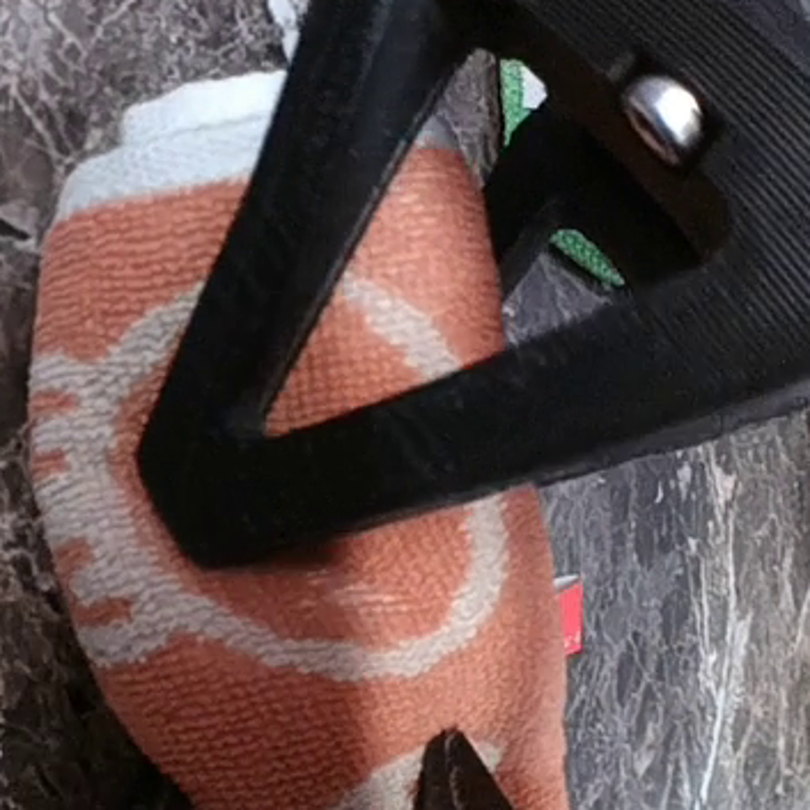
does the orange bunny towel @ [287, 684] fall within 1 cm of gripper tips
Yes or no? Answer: No.
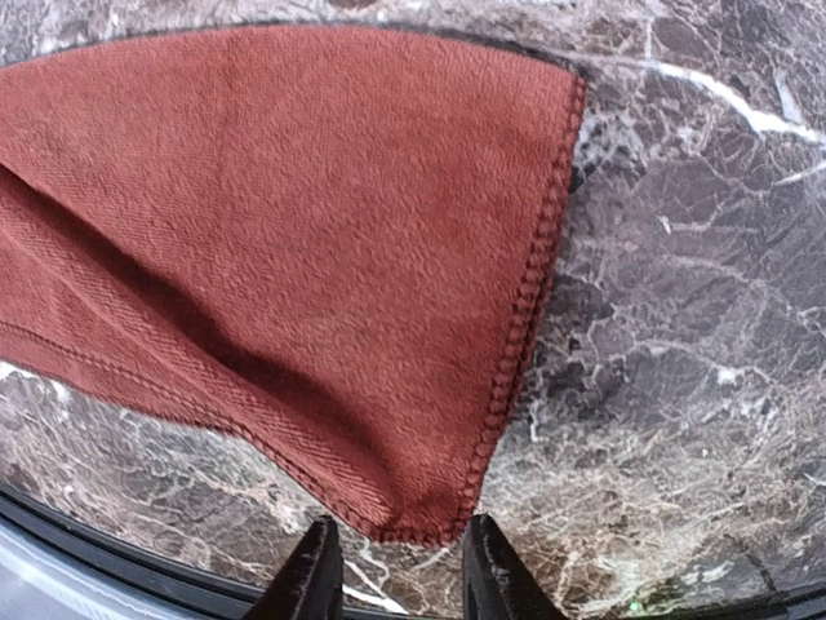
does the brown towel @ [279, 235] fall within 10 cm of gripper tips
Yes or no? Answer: Yes.
